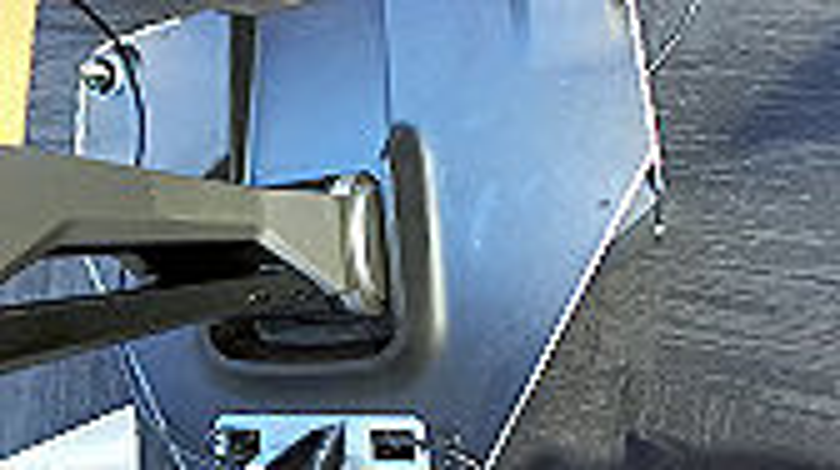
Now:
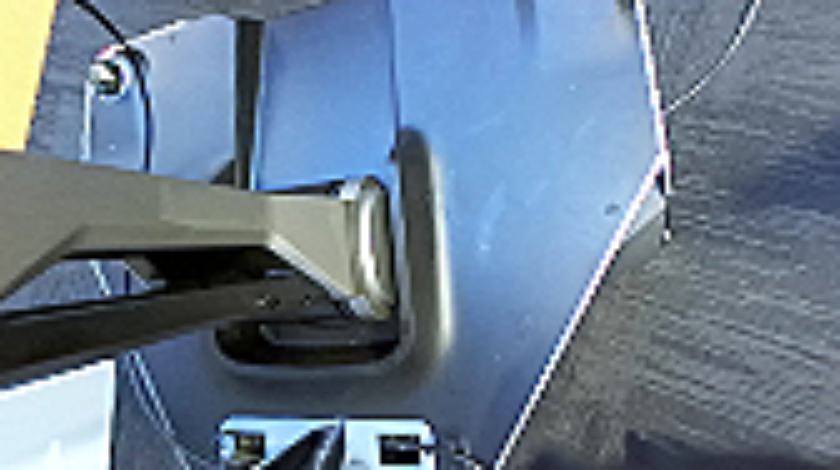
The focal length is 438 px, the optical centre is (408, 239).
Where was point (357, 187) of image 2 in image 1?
[351, 182]
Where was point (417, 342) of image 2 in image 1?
[411, 337]
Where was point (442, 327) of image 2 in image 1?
[435, 322]
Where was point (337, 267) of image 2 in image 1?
[328, 262]
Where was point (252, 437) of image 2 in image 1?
[247, 432]
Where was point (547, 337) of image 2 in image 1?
[537, 335]
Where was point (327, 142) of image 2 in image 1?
[321, 138]
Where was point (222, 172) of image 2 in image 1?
[217, 167]
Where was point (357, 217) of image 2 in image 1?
[350, 212]
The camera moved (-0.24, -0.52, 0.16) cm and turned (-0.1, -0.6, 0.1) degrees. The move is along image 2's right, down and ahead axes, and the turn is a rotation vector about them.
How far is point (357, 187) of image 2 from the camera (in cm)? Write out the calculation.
Same point in image 1: (351, 182)
Lens distortion: small
With the camera's turn undone = (351, 182) rotated by (0.1, 0.6, -0.1) degrees = (356, 181)
Parallax in y = 181 − 187 = -6 px, too small to triangulate
Estimated depth ≈ 36.4 cm
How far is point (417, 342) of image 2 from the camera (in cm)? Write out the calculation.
Same point in image 1: (411, 337)
Lens distortion: small
With the camera's turn undone = (411, 337) rotated by (0.1, 0.6, -0.1) degrees = (416, 336)
Parallax in y = 336 − 342 = -6 px, too small to triangulate
Estimated depth ≈ 40.4 cm
